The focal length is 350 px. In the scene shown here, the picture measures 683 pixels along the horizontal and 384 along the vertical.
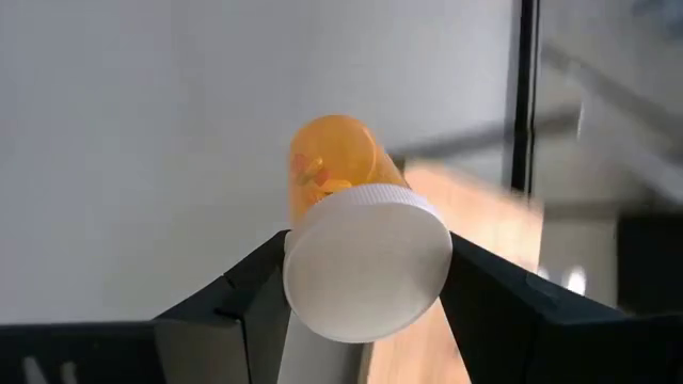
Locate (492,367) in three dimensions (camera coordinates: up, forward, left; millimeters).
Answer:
(-39, 77, -34)

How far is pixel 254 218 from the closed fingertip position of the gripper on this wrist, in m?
0.181

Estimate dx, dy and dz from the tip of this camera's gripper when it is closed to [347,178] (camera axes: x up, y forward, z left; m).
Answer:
(0.023, 0.009, 0.008)

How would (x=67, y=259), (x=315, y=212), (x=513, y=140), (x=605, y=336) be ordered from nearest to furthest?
1. (x=605, y=336)
2. (x=315, y=212)
3. (x=67, y=259)
4. (x=513, y=140)

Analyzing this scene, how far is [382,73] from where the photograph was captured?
13.35 inches

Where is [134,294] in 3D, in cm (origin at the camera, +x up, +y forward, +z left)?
(-7.0, 23.2, 13.7)

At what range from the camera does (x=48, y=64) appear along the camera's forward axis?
21.7cm

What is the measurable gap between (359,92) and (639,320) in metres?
0.302

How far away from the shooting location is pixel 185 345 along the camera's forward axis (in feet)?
0.135

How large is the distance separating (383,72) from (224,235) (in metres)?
0.213

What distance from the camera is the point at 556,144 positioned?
62.0 centimetres

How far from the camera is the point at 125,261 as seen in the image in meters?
0.230

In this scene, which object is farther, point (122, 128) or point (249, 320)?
point (122, 128)

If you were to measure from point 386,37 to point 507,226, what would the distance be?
0.223 m

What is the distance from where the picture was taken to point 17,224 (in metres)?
0.205

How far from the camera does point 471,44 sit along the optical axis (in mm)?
401

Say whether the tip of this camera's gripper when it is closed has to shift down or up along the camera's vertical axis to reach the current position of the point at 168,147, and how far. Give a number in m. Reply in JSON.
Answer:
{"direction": "up", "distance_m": 0.049}

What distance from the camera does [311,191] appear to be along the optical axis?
117 millimetres

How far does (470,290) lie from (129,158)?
0.769 ft

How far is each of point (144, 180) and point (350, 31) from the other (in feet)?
0.724

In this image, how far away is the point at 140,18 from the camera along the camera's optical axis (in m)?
0.242

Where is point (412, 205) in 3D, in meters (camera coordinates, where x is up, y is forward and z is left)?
(-0.003, 0.080, -0.017)

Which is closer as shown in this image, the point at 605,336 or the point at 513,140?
the point at 605,336

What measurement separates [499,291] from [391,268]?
0.025m

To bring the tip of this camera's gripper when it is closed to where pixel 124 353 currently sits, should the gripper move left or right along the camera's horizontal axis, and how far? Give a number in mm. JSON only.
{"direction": "left", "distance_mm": 32}

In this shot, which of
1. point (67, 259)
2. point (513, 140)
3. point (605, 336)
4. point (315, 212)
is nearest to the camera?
point (605, 336)

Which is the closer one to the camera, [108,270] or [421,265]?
[421,265]
